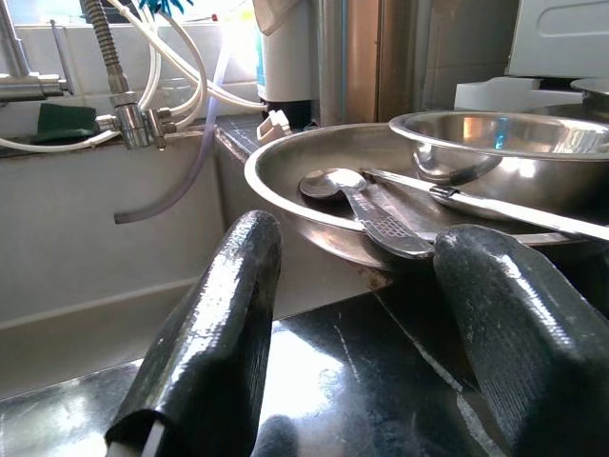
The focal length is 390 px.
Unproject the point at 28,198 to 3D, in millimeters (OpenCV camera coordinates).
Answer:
(-349, -29, 480)

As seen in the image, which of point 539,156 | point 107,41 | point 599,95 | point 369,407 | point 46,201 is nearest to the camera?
point 369,407

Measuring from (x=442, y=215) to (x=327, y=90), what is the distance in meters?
0.235

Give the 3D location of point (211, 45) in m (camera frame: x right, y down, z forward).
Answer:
(-0.127, -0.244, 0.526)

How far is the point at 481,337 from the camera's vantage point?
7.6cm

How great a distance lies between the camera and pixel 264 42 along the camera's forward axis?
0.446m

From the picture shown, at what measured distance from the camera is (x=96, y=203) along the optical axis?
511 millimetres

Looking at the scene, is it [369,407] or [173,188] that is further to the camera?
[173,188]

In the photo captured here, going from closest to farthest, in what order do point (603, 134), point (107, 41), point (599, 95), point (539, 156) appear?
point (539, 156)
point (603, 134)
point (599, 95)
point (107, 41)

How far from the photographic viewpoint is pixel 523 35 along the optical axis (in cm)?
52.0

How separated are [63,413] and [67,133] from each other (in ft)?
1.494

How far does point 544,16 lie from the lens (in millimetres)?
493

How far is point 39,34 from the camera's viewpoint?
450 millimetres

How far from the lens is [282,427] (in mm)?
98

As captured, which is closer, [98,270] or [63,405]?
[63,405]

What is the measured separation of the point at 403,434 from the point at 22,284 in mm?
590

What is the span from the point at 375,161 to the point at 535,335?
0.701ft

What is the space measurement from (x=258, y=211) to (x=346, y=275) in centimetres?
9.0

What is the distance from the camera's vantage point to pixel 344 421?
100 millimetres

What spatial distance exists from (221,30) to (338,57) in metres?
0.241

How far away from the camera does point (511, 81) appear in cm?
54.6

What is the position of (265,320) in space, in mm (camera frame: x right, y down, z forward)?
(-7, 19, 74)

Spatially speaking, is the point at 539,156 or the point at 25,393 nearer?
the point at 25,393
